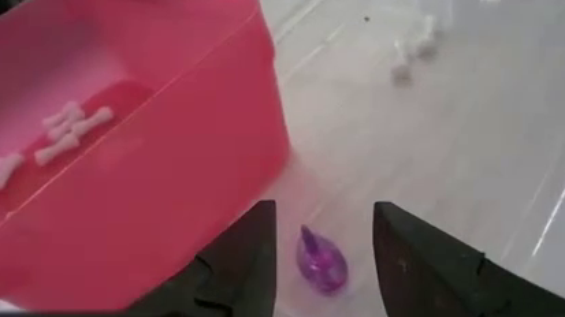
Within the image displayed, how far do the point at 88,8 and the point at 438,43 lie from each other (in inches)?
7.76

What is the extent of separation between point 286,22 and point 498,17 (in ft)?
0.408

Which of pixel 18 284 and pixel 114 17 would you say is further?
pixel 114 17

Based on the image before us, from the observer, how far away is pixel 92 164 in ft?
0.389

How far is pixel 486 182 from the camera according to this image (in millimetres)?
151

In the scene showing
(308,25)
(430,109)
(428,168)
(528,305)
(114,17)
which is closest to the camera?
(528,305)

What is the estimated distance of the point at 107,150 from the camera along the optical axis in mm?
120

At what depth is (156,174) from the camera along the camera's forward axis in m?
0.136

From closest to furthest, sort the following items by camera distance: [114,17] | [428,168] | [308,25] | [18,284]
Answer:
[18,284], [428,168], [114,17], [308,25]

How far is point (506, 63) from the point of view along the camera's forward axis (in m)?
0.189

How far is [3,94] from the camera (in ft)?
0.832

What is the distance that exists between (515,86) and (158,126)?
141 millimetres

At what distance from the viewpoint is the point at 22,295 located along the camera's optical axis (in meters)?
0.121

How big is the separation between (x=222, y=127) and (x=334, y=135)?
59 millimetres

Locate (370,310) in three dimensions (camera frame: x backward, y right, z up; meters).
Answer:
(-0.134, 0.026, -0.045)

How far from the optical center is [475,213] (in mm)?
145

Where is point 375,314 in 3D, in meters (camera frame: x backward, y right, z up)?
(-0.132, 0.027, -0.046)

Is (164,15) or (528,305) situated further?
(164,15)

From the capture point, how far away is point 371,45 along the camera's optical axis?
23.1cm

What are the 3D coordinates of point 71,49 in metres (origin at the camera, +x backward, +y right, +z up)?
(-0.271, -0.130, 0.067)

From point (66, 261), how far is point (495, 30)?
0.203 metres

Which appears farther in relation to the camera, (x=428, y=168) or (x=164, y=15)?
(x=164, y=15)

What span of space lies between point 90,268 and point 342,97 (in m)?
0.130
